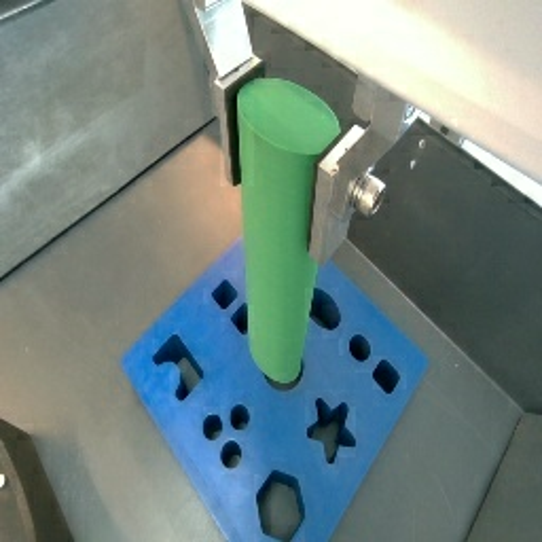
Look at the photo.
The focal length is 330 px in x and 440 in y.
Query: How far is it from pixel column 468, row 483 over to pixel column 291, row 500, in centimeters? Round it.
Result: approx. 19cm
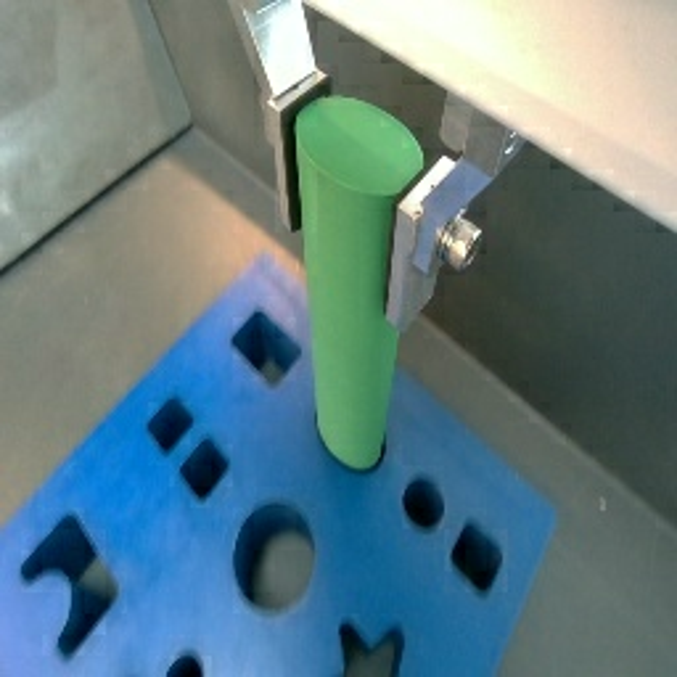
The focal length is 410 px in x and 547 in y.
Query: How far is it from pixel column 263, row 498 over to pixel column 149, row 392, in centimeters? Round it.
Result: approx. 9cm
